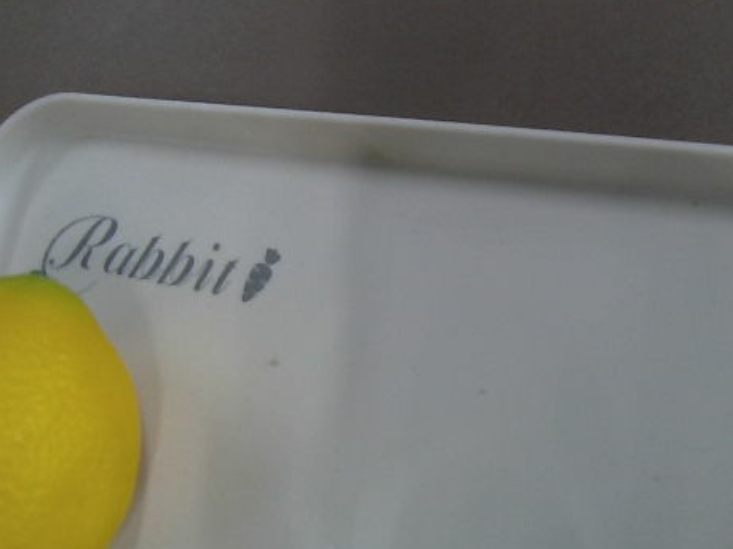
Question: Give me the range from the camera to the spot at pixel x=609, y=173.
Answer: ~17.6 centimetres

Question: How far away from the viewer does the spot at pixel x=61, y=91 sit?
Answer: ~26.6 centimetres

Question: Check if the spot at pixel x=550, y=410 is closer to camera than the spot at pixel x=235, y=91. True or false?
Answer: true

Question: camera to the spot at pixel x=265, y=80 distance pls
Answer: ~23.2 centimetres

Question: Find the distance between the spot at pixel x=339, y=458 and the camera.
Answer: ~19.0 centimetres

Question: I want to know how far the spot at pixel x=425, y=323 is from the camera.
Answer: ~19.0 centimetres

